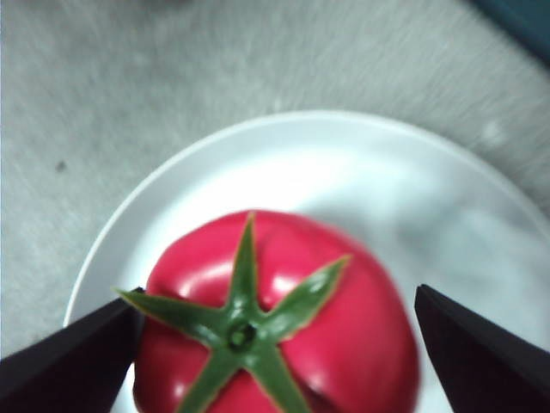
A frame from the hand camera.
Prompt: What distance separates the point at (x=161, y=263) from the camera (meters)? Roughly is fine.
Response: About 0.10 m from the camera.

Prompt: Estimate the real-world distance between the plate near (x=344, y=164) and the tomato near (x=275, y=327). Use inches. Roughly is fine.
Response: Estimated: 3 in.

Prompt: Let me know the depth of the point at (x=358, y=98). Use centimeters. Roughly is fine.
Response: Approximately 17 cm.

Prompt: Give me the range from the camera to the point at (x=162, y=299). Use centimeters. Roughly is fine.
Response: Looks like 9 cm.

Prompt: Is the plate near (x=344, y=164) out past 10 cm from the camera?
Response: Yes

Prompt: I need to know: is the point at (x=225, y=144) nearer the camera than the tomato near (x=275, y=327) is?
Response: No

